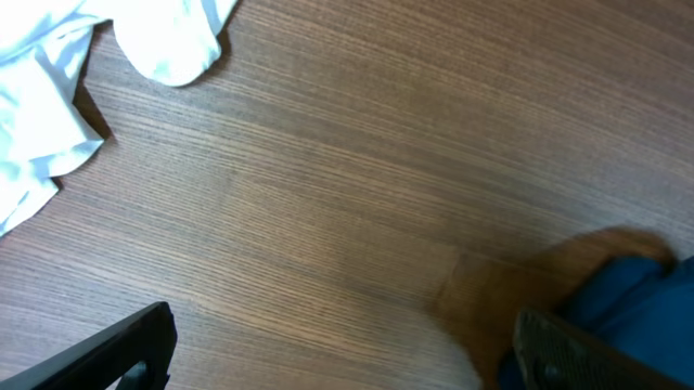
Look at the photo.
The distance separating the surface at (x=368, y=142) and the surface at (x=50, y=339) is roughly 25 centimeters.
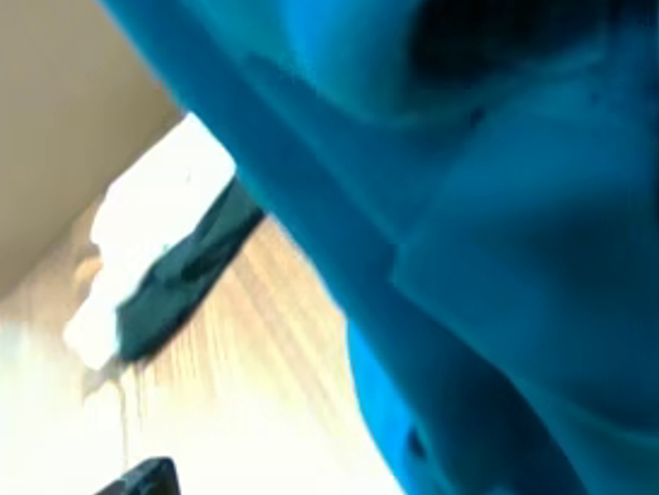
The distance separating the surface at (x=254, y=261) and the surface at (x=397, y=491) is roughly 26 centimeters.
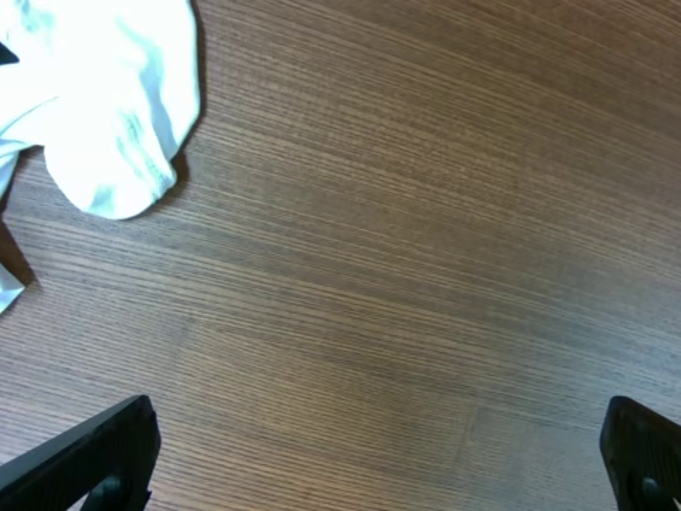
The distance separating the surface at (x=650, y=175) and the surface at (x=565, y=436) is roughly 16 centimeters.
